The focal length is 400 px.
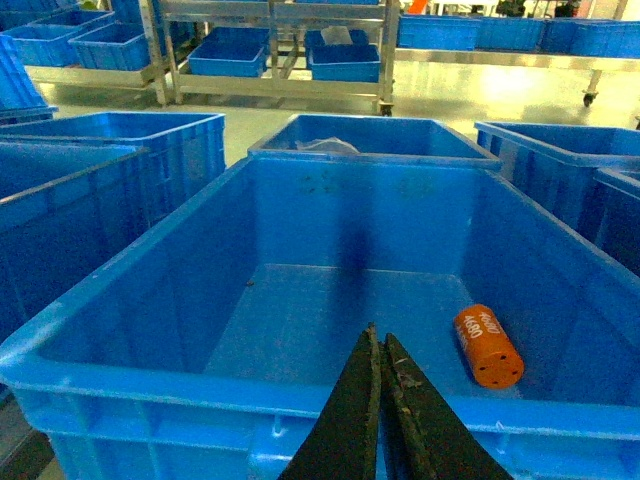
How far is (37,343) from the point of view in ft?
0.549

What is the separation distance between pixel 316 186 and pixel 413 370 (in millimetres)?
467

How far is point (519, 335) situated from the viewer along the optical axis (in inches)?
14.77

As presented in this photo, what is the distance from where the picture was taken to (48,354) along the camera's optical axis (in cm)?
17.1

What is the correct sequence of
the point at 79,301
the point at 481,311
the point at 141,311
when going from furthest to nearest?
1. the point at 481,311
2. the point at 141,311
3. the point at 79,301

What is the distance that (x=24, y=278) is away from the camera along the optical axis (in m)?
0.358

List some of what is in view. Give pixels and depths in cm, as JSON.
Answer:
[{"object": "orange cap", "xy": [489, 345], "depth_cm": 36.4}]

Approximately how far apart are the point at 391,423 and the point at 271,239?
19.83 inches

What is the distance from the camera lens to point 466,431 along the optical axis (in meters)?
0.076

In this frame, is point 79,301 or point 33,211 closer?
point 79,301

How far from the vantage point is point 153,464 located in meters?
0.162

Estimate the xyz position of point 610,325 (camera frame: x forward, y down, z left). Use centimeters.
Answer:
(25.0, 4.8, -17.8)

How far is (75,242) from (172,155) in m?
0.320

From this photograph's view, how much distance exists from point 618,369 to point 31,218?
47.2 cm

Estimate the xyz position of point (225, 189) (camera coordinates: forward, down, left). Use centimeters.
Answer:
(41.2, -6.2, 10.3)

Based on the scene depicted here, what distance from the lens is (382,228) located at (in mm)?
553

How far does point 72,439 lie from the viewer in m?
0.169

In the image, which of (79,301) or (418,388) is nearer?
(418,388)
